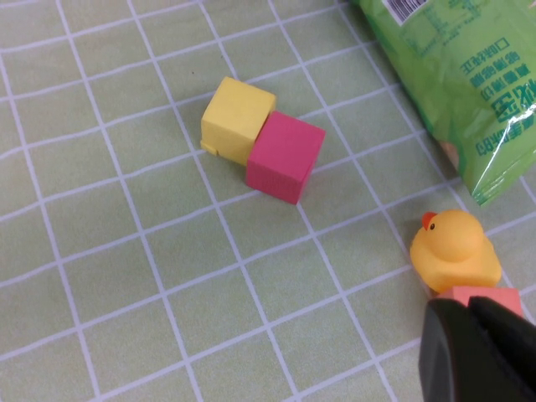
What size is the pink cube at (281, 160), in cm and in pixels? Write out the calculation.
Real span: about 5.0 cm
Opposite edges: (268, 193), (298, 119)
Span in the image = sqrt((298 - 268)^2 + (193 - 119)^2) = 80 px
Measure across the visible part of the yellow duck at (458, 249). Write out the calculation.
Real span: about 4.6 cm
Opposite edges: (411, 255), (492, 246)
Span in the image = sqrt((492 - 411)^2 + (255 - 246)^2) = 81 px
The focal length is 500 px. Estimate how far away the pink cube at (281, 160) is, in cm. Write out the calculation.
Distance = focal length * real span / span in the image = 500 * 5.0 / 80 = 31.2 cm
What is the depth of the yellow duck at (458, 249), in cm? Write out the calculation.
Distance = focal length * real span / span in the image = 500 * 4.6 / 81 = 28.4 cm
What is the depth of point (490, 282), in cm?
29.1
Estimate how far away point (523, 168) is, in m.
0.310
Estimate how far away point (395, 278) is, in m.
0.312
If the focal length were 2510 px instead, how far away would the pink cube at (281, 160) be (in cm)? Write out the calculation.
Distance = focal length * real span / span in the image = 2510 * 5.0 / 80 = 156.9 cm
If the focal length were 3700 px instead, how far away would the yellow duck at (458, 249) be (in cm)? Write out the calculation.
Distance = focal length * real span / span in the image = 3700 * 4.6 / 81 = 210.1 cm
